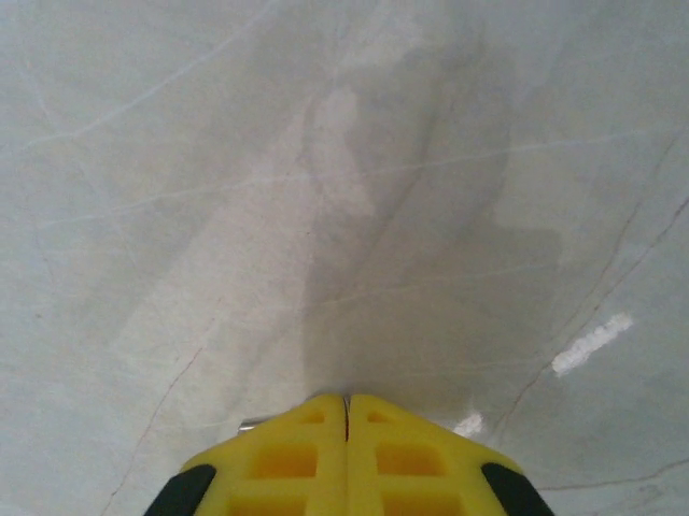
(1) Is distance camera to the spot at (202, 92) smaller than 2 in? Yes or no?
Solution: No
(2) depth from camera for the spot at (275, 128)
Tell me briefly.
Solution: Estimated at 3.1 in.
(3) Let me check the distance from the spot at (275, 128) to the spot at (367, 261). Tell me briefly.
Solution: Straight line: 1.2 in.
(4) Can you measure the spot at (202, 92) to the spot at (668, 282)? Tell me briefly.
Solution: 3.7 in
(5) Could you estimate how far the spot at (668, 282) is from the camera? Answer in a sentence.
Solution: It's roughly 3.0 in from the lens.
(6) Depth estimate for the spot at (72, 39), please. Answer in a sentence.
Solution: That's 3.2 in.
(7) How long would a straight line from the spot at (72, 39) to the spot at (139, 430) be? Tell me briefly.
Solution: Around 3.7 in.
